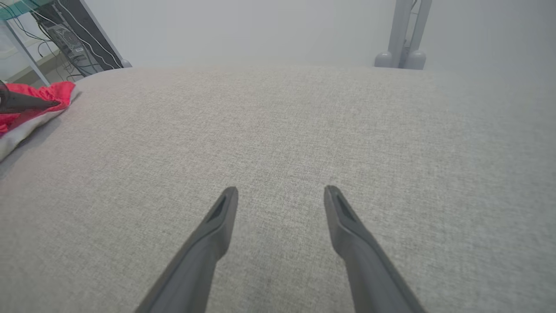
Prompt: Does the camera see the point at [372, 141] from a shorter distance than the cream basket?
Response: not in this picture

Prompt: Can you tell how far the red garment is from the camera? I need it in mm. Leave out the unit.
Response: 319

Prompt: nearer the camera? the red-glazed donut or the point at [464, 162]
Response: no red-glazed donut in view

